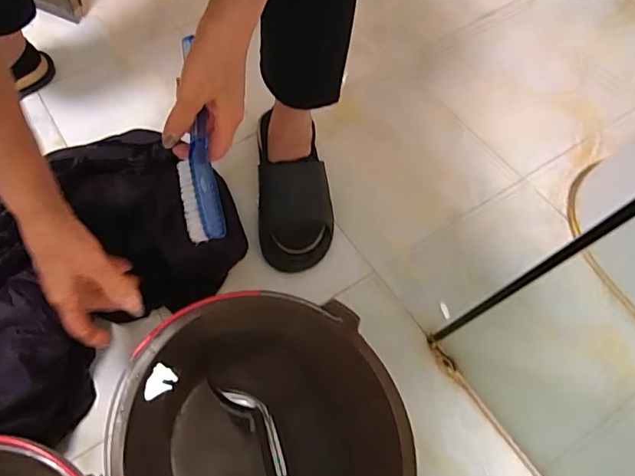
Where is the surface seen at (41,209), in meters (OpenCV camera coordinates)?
(-0.230, -0.023, 0.379)

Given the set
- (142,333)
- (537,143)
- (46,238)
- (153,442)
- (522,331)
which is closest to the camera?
(46,238)

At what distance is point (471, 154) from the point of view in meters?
0.897

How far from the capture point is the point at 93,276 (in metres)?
0.418

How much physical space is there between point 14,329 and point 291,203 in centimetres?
40.6

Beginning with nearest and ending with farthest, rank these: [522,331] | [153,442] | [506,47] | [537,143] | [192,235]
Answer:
[192,235] < [153,442] < [522,331] < [537,143] < [506,47]

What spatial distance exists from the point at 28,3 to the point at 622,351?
38.00 inches

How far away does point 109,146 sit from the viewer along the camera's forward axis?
704 mm

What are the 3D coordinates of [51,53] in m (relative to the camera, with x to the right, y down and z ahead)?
(-0.501, -0.349, 0.837)

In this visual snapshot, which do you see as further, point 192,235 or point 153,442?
point 153,442

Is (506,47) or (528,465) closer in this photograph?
(528,465)

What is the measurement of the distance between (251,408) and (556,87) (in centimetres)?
82.4

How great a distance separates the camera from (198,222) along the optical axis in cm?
44.1

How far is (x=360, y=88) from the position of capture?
35.39 inches

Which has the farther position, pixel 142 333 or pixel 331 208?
pixel 331 208

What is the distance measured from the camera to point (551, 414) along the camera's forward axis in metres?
0.715

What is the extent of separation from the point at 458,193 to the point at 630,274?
0.301 m

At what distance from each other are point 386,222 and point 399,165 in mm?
114

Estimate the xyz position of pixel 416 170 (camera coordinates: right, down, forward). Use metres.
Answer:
(0.151, -0.116, 0.879)

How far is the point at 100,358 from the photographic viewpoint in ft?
2.123

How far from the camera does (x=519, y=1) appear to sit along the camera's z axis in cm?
107.6

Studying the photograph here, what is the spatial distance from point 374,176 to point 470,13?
1.598 feet

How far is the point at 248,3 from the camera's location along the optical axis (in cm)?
38.2
